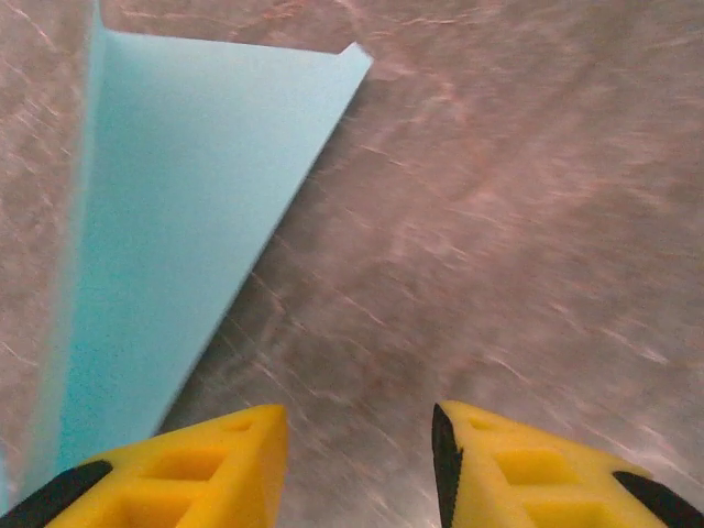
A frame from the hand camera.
Input: What distance is point (391, 119) from the camera at?
A. 268 mm
B. 143 mm
C. 76 mm
Output: B
Input: Could you estimate how far point (427, 94) is from the camera?
A. 18 mm
B. 71 mm
C. 35 mm
D. 142 mm
Output: D
Input: What is the direct line distance between point (427, 94) and point (589, 155)?
A. 55 mm
B. 112 mm
Output: A
Input: Give me the range from the camera to point (589, 155).
A. 40 mm
B. 73 mm
C. 250 mm
D. 136 mm
Output: D
Input: I'd like the distance from the camera to point (490, 372).
A. 136 mm
B. 215 mm
Output: A
Input: Could you tell me how far apart point (344, 259) and point (674, 365) really are?
A. 75 mm
B. 106 mm
Output: B
